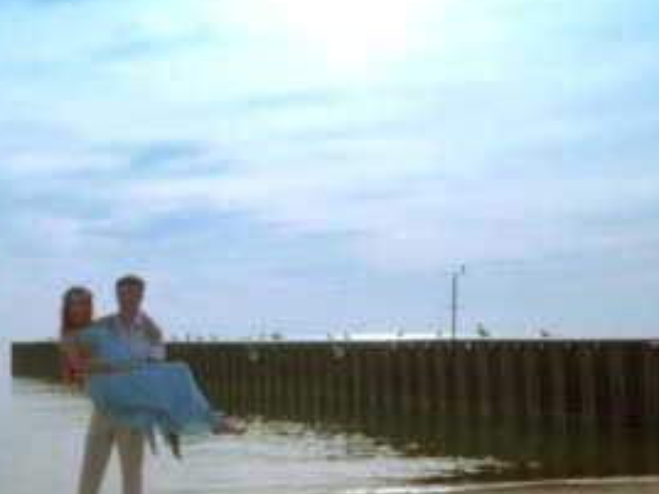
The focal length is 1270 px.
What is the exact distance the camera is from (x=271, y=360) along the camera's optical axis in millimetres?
54810

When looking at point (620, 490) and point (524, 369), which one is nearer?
point (620, 490)

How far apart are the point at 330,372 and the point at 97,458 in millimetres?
40058

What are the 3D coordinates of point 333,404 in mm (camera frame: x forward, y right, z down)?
(44659, 115, 5513)

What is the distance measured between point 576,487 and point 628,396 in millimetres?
13186

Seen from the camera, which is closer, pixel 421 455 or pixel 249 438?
pixel 421 455

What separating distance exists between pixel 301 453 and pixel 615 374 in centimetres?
799

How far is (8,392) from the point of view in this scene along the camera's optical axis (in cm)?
5891

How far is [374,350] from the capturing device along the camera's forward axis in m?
44.0

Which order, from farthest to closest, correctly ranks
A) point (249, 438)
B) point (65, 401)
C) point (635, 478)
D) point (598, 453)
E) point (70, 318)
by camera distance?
point (65, 401), point (249, 438), point (598, 453), point (635, 478), point (70, 318)

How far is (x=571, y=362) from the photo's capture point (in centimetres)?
3124

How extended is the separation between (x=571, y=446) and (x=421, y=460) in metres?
3.65

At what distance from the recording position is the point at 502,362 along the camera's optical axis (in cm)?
3429

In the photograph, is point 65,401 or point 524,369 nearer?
point 524,369

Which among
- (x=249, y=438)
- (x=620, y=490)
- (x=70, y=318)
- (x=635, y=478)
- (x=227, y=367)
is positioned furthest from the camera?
(x=227, y=367)

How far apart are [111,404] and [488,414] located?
2706 centimetres

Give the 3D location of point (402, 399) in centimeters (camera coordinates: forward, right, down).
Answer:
(4070, 227, 484)

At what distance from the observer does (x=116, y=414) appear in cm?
777

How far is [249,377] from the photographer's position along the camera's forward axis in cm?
5679

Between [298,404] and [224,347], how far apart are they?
1498cm

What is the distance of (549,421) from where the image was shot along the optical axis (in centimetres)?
3070

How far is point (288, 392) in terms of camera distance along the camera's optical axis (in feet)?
167

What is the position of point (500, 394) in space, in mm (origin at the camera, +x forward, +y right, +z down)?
(34163, 4453, 3898)
